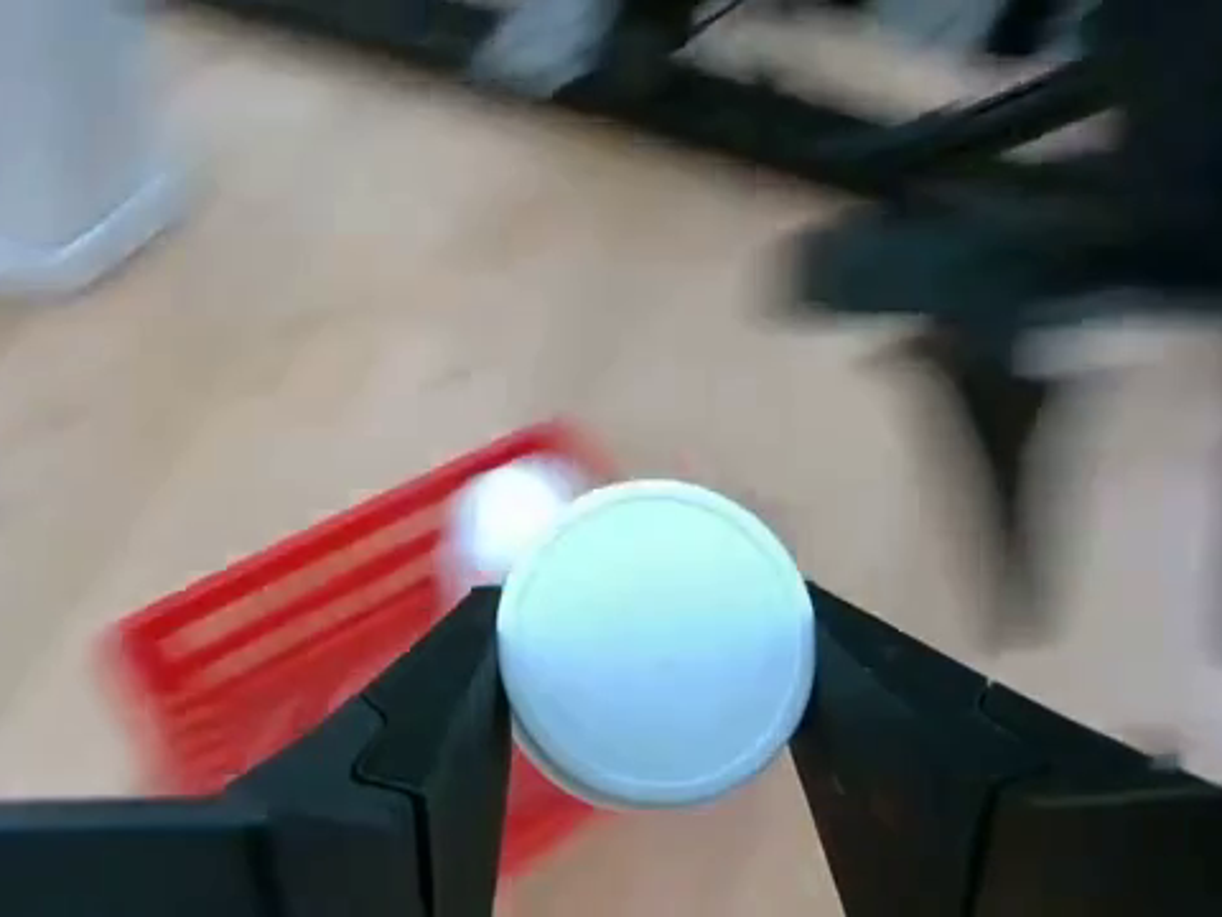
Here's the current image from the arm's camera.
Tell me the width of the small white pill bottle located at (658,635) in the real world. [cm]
My estimate is 3 cm.
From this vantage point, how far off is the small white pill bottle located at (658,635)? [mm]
That's 91 mm.
